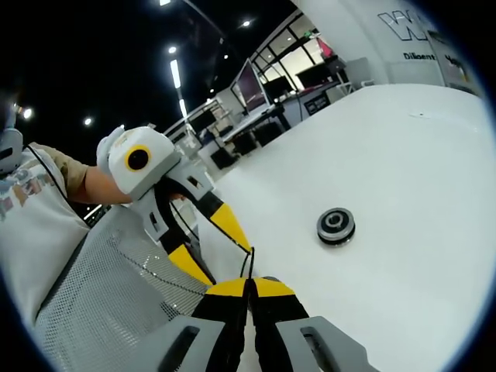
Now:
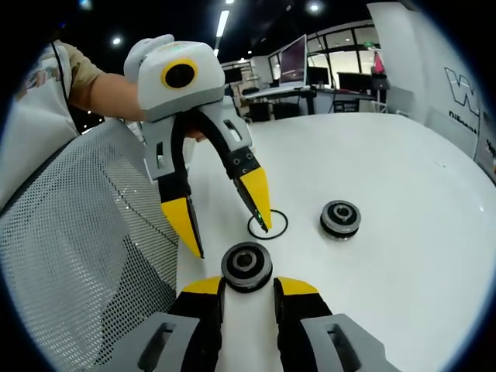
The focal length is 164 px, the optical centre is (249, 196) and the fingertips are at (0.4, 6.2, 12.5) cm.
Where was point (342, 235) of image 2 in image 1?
[340, 241]
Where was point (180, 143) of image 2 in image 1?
[167, 207]
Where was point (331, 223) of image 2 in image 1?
[326, 235]
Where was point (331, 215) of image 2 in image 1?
[325, 227]
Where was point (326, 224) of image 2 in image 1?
[322, 236]
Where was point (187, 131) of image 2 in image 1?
[169, 195]
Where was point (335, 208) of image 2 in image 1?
[326, 219]
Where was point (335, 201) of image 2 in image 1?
[326, 211]
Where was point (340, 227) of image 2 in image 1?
[336, 235]
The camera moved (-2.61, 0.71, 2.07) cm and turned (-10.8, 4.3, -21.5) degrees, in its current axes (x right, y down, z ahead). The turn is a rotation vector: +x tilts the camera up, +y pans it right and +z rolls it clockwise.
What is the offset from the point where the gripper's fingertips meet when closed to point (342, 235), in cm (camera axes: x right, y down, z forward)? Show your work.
In image 1: (340, 241)
Lens distortion: too large to triangulate
Estimated depth ≈ 13.3 cm
Right of the camera ≈ 8.7 cm
Down from the camera ≈ 3.6 cm
Offset = (right, down, depth) - fingertips = (8.7, 3.6, 13.3) - (0.4, 6.2, 12.5) = (8.3, -2.6, 0.8) cm
Is that point where the fingertips would close? no
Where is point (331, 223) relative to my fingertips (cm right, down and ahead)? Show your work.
In image 1: (326, 235)
Lens distortion: too large to triangulate
Estimated depth ≈ 13.8 cm
Right of the camera ≈ 7.6 cm
Down from the camera ≈ 2.5 cm
Offset = (right, down, depth) - fingertips = (7.6, 2.5, 13.8) - (0.4, 6.2, 12.5) = (7.2, -3.7, 1.3) cm
Is that point where the fingertips would close? no
